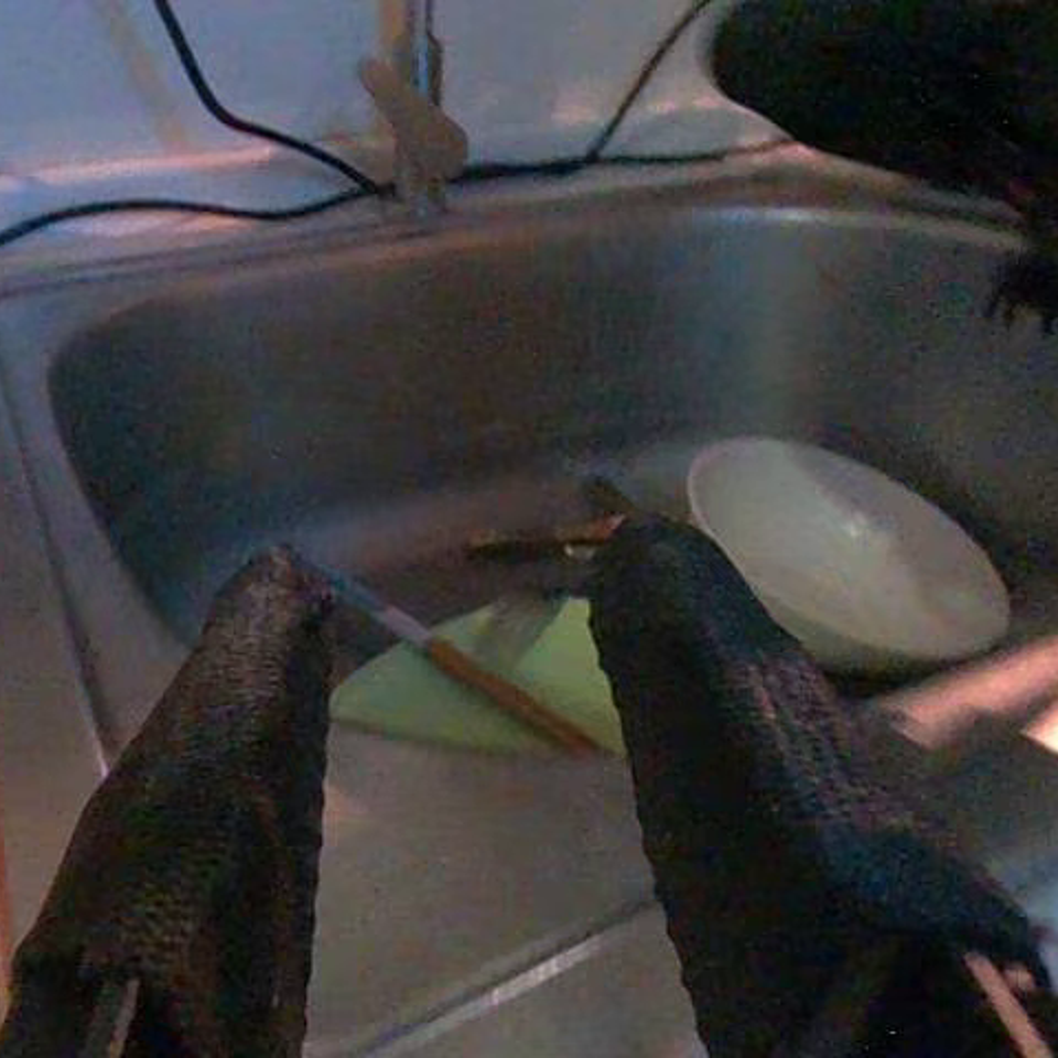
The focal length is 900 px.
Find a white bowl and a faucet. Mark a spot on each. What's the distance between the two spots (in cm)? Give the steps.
White bowl: pixel (856, 563), depth ≈ 46.8 cm
Faucet: pixel (404, 87), depth ≈ 43.4 cm
Gap in the image plane ≈ 33.3 cm
Depth gap = 46.8 - 43.4 = 3.4 cm
Distance = √(gap in the image plane² + depth gap²) = √(33.3² + 3.4²) = 33.5 cm
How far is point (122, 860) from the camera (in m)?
0.06
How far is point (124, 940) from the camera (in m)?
0.06
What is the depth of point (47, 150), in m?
0.46
